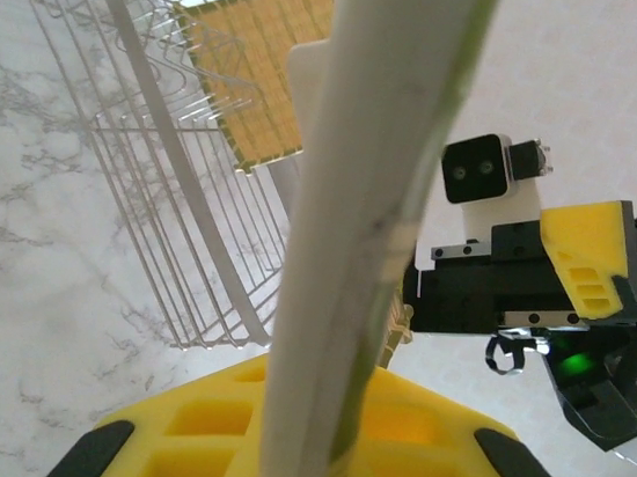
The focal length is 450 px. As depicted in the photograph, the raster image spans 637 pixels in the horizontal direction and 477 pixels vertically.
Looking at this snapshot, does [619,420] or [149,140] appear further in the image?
[149,140]

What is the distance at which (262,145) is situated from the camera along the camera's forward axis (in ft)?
1.840

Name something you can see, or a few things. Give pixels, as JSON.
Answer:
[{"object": "plate", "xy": [382, 190]}]

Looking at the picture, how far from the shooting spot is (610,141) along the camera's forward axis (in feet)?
2.142

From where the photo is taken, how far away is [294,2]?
57.1cm

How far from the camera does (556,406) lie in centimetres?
75.1

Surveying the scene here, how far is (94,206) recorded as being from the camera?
14.42 inches

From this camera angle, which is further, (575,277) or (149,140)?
(149,140)

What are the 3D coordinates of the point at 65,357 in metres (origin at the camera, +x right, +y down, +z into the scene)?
(-0.173, 0.081, 0.301)

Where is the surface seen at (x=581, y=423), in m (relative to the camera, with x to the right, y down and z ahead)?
(0.189, 0.133, 0.332)

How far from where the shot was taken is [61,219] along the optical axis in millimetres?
332

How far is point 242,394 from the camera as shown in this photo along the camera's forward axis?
0.072 meters

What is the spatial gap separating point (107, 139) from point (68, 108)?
42 millimetres

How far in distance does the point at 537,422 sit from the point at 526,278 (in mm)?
622

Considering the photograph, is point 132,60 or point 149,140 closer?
point 132,60

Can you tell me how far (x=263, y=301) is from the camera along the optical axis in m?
0.572

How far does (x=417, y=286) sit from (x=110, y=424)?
257 mm

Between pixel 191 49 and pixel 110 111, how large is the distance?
168 mm
